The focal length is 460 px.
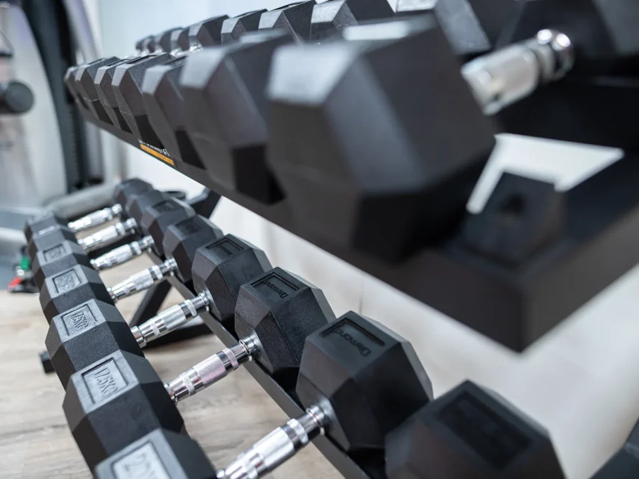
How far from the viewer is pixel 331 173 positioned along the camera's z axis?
0.85 ft

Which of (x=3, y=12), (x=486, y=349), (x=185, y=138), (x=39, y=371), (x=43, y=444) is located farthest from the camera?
(x=3, y=12)

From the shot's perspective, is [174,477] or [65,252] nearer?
[174,477]

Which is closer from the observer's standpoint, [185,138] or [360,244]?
[360,244]

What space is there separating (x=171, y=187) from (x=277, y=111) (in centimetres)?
198

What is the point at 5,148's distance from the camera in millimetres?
2071

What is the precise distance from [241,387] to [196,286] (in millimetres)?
432

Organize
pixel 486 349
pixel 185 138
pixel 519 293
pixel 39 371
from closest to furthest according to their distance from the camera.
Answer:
1. pixel 519 293
2. pixel 185 138
3. pixel 486 349
4. pixel 39 371

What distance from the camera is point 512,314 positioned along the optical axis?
9.7 inches

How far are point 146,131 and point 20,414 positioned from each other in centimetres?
95

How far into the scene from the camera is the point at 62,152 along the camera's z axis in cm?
226

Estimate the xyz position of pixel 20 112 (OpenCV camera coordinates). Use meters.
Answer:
(-1.27, -0.54, 1.91)

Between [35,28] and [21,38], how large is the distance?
0.08 meters

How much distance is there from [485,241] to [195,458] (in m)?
0.42

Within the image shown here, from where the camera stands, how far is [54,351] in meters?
0.75

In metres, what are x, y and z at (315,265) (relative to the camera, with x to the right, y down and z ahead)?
(-0.01, 0.07, 1.26)

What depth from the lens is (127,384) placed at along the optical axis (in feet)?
1.99

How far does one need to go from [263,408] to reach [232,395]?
3.9 inches

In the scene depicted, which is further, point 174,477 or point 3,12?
point 3,12

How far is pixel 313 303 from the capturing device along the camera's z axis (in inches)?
31.5

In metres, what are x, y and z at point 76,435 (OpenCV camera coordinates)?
(-0.32, 0.26, 0.59)

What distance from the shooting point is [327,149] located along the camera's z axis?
255 millimetres

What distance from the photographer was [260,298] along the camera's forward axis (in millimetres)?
767
